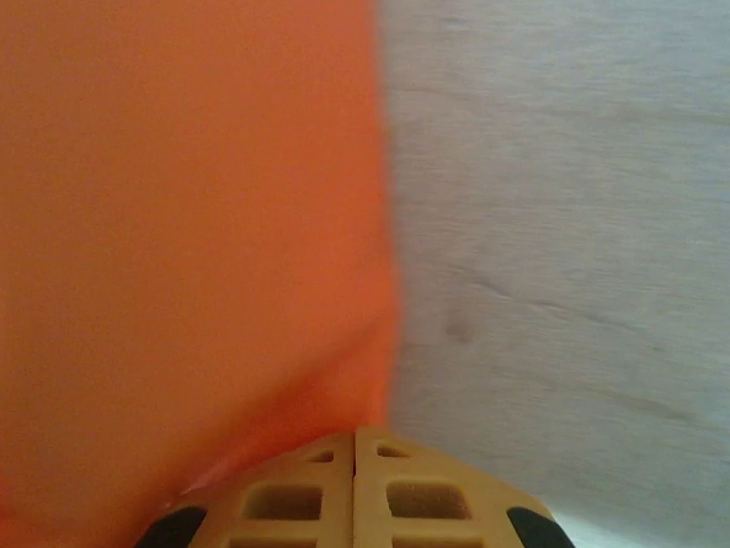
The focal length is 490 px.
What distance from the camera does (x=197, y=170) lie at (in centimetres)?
9.4

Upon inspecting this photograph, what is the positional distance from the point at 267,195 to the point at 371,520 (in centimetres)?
5.9

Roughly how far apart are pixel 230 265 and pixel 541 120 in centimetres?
6.2

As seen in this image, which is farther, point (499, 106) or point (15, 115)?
point (15, 115)

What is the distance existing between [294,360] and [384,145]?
44 millimetres

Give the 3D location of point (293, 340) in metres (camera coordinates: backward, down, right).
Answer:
(-0.094, 0.013, -0.014)

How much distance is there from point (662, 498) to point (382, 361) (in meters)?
0.05

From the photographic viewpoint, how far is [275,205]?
0.09 m

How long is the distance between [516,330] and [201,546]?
0.193ft

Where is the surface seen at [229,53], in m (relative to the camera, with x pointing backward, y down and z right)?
(-0.088, -0.040, -0.025)

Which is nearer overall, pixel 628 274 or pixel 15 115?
pixel 628 274

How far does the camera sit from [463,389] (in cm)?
9.2

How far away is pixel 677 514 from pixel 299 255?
0.261 ft

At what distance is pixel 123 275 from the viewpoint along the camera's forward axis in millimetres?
99

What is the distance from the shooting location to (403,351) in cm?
9.6

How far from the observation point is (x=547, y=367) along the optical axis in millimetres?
85

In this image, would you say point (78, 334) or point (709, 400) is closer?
point (709, 400)

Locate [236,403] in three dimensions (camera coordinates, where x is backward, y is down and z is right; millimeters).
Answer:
(-95, 26, -25)

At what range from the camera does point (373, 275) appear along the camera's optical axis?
0.304ft

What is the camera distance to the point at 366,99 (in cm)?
8.7

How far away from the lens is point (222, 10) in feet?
0.28
